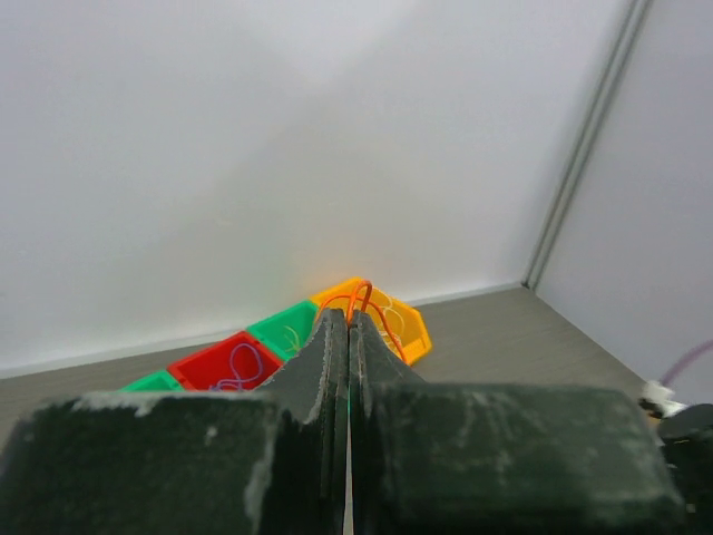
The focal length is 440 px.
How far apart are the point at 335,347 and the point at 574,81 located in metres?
0.865

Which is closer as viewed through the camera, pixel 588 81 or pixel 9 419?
pixel 9 419

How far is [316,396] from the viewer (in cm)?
7.8

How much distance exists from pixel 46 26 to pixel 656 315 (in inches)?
38.59

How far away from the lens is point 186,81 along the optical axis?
53.8 cm

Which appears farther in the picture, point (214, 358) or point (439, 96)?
point (439, 96)

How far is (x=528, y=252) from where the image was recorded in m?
0.986

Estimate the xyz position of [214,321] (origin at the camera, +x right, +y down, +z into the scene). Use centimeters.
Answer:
(-24.1, 8.7, 73.5)

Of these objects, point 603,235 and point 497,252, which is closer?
point 603,235

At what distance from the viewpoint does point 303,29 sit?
1.841 feet

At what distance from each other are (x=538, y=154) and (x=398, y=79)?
0.356m

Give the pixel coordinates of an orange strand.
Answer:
(363, 293)

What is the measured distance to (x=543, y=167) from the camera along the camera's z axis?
2.846ft

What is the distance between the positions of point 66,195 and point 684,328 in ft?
3.152

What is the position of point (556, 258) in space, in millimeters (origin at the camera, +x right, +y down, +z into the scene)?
(437, -26, 957)

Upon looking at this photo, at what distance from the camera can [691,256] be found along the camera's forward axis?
2.341 ft

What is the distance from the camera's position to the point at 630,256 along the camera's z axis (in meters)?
0.807

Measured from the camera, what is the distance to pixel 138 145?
1.812ft
